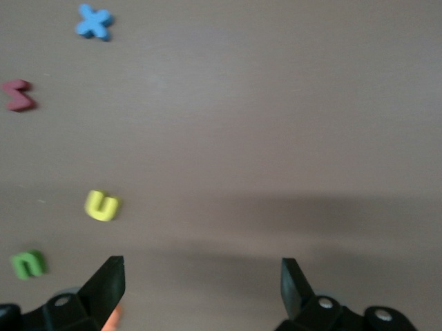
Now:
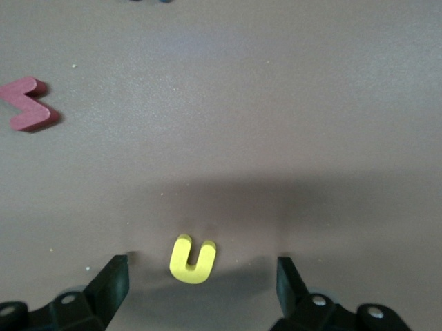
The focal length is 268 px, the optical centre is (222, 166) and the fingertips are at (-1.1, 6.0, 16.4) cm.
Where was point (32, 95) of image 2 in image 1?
[20, 90]
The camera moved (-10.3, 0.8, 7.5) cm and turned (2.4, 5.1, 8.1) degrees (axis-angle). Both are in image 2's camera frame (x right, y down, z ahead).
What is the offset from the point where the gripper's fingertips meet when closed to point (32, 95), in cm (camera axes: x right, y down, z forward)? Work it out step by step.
In image 1: (20, 90)
Lens distortion: small
Without the rotation = (20, 90) rotated by (-2.4, -5.1, -8.1) degrees = (-27, 129)
Shift in x = -27 − 32 = -59 px
Pixels from centre = -27 − 222 = -249 px
Depth = (focal length × move right − pixels from centre × move ahead) ÷ shift = (268 × (-10.3) − (-249) × 7.5) ÷ (-59) = (-2760.4 − (-1867.5)) ÷ (-59) = -892.9 ÷ (-59) = 15.1 cm
Right of the camera = (x − centre x) × depth ÷ focal length = (32 − 222) × 15.1 ÷ 268 = -10.7 cm
Down from the camera = (y − centre y) × depth ÷ focal length = (95 − 166) × 15.1 ÷ 268 = -4.0 cm
From the fingertips = (right, down, depth) − fingertips = (-10.7, -4.0, 15.1) − (-1.1, 6.0, 16.4) = (-9.6, -10.0, -1.3) cm
If I closed now, would that point be between the fingertips? no
